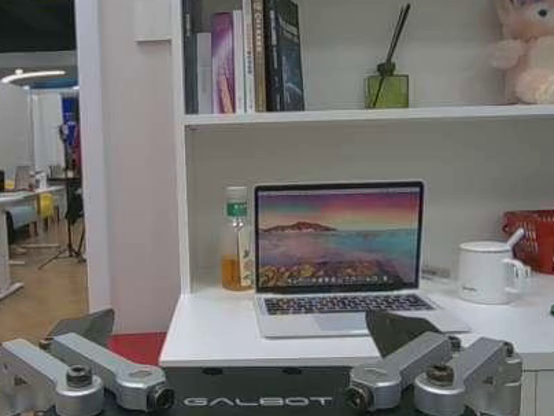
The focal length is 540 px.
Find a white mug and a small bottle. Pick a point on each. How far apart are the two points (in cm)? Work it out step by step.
White mug: at (492, 278), depth ≈ 90.7 cm
Small bottle: at (236, 260), depth ≈ 104.8 cm
Gap in the image plane ≈ 42.8 cm
Depth gap = 104.8 - 90.7 = 14.1 cm
Total distance = √(gap in the image plane² + depth gap²) = √(42.8² + 14.1²) = 45.1 cm
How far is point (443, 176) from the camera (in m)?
1.25
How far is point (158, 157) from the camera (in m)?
1.27
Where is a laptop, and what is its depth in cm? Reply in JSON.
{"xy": [338, 246], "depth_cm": 96.1}
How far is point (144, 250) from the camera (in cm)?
129.1
